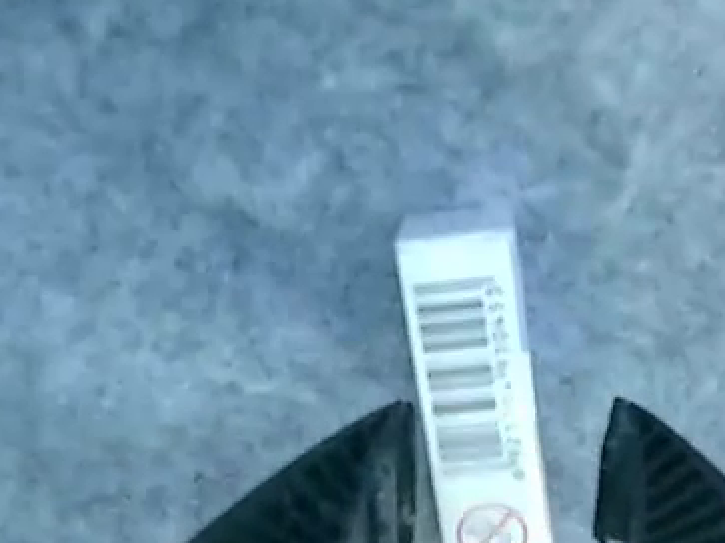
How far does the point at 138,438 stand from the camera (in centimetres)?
14.7

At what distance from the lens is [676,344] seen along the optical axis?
0.13 meters

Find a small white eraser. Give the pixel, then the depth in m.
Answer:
[476,420], 0.124 m

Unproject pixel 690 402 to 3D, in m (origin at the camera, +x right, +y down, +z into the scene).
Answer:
(0.049, 0.020, 0.130)

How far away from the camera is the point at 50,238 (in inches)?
5.46

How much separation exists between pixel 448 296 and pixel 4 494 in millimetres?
82

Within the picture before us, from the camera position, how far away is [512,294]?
0.12 meters

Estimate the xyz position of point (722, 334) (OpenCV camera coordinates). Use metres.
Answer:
(0.052, 0.009, 0.127)

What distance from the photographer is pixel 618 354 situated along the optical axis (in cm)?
13.0

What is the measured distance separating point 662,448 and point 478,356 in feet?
0.09

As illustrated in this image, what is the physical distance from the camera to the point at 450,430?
0.410 ft

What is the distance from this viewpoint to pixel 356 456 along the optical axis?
119 millimetres

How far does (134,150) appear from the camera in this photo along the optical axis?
13.3 cm

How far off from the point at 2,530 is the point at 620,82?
12.0 cm

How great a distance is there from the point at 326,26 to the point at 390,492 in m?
0.06
